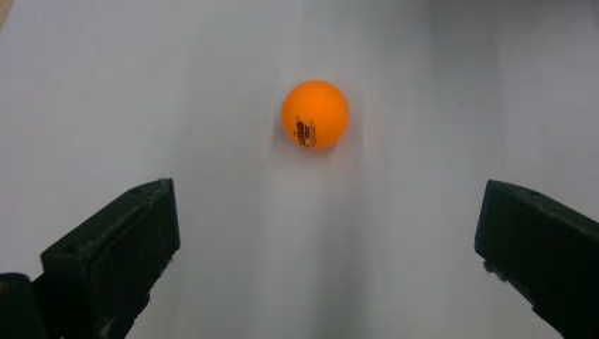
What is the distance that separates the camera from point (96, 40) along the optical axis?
26.4 cm

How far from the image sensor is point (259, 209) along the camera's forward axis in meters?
0.19

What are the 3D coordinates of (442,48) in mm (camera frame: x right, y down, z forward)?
(99, -82, 207)

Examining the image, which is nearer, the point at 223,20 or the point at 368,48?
the point at 368,48

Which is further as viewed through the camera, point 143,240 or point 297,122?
point 297,122

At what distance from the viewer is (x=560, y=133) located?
177mm

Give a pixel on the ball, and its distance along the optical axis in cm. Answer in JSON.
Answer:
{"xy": [315, 113], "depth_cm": 16.5}

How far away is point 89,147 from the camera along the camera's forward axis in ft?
0.75

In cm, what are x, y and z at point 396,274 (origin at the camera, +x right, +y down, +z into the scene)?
(5.4, 5.8, 16.8)

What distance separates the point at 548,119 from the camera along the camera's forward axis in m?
0.18

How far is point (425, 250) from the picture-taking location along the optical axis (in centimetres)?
17.0

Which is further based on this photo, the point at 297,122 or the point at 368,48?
the point at 368,48

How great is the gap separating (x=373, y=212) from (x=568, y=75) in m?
0.15

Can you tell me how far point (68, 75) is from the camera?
0.841ft

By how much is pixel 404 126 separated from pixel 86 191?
225 mm

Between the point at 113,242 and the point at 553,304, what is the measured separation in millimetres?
93

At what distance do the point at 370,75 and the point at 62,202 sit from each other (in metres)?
0.24

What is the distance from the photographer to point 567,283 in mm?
62
